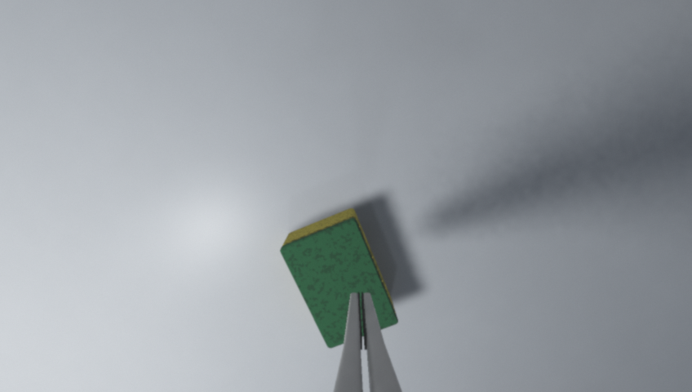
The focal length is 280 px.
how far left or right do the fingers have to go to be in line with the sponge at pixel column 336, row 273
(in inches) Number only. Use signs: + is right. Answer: -0.6
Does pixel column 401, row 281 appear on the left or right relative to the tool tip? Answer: right
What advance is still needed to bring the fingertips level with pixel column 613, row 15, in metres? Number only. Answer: 0.079
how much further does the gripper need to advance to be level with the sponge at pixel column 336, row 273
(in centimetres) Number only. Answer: 3.4
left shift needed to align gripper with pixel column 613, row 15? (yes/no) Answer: No
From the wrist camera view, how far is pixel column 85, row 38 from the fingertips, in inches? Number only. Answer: 10.3
